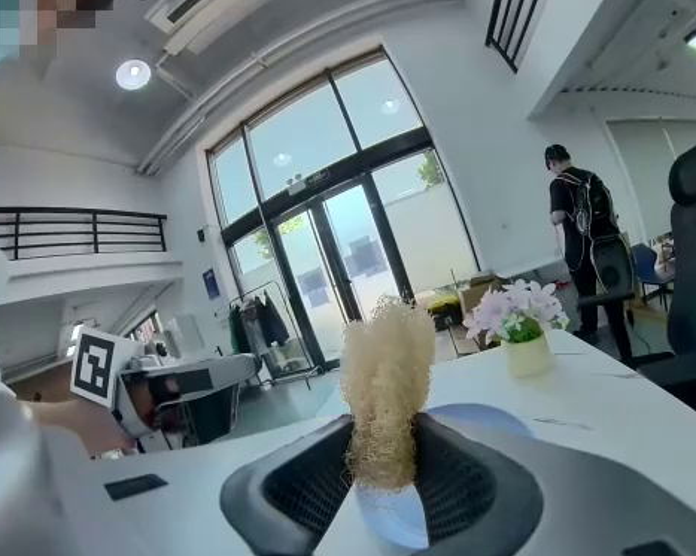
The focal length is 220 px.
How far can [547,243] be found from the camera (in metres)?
1.881

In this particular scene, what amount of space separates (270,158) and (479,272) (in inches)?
137.06

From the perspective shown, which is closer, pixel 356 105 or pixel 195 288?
pixel 356 105

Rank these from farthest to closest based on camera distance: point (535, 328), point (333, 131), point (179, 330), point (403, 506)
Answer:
point (179, 330), point (333, 131), point (535, 328), point (403, 506)

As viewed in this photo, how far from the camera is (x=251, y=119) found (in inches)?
137.75

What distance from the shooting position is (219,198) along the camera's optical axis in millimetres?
3793

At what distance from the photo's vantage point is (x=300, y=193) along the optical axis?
10.449 feet

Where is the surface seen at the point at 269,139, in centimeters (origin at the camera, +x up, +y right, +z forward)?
(227.1, -133.4, 343.4)

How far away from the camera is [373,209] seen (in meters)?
2.870

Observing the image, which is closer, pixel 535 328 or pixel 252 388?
pixel 535 328

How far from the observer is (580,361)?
0.947 ft

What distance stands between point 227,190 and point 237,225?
0.788 meters

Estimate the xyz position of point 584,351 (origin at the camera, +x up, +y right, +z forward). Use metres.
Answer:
(-0.145, 0.500, 0.306)

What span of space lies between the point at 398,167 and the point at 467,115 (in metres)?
1.069

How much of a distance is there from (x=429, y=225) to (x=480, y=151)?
106.9 cm

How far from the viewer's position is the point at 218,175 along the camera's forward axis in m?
3.845

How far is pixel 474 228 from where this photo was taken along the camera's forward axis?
2.214 meters

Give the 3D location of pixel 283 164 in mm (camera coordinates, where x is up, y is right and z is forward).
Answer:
(1740, -1009, 3337)

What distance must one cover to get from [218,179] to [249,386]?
3653 mm

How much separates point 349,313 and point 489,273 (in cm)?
183.1

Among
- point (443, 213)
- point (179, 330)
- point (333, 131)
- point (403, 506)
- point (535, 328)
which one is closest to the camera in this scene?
point (403, 506)

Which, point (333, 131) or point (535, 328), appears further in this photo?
point (333, 131)

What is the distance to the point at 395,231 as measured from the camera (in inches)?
111.52
